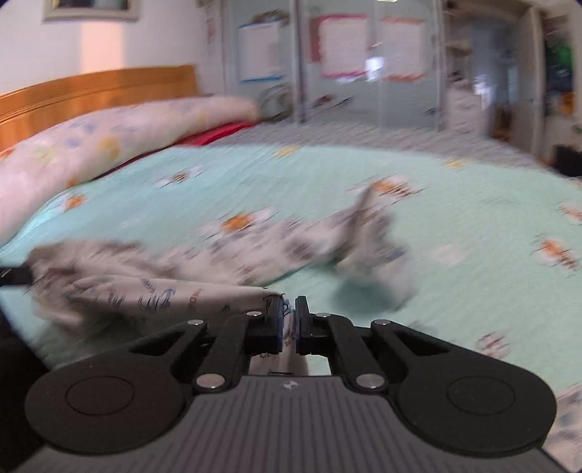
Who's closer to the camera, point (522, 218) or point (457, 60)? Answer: Point (522, 218)
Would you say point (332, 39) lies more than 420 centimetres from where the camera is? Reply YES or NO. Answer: NO
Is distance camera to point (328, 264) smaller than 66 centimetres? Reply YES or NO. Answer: YES
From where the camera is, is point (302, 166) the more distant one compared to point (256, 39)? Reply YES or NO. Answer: NO
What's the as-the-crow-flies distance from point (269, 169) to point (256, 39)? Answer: 221.0 centimetres
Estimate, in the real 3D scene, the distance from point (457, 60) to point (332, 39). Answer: 122.5 centimetres
